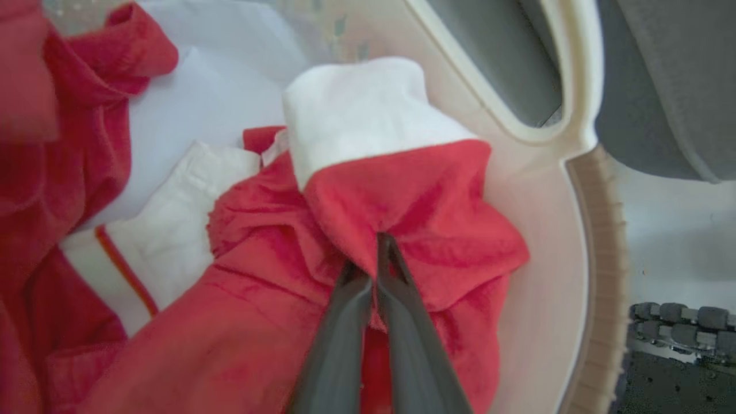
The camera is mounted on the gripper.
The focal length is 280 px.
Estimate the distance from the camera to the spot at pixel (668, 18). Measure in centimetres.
Approximately 17.2 centimetres.

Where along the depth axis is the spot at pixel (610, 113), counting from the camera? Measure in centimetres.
Depth: 23.8 centimetres.

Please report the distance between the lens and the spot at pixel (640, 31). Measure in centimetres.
18.7 centimetres.

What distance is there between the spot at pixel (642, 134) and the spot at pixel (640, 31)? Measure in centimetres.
approx 8.5 centimetres

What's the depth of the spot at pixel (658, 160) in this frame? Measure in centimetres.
The camera is 24.0 centimetres from the spot at pixel (658, 160).

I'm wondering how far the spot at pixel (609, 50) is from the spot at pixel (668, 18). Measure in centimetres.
Roughly 3.9 centimetres.

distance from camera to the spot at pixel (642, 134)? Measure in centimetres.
23.0 centimetres or so.

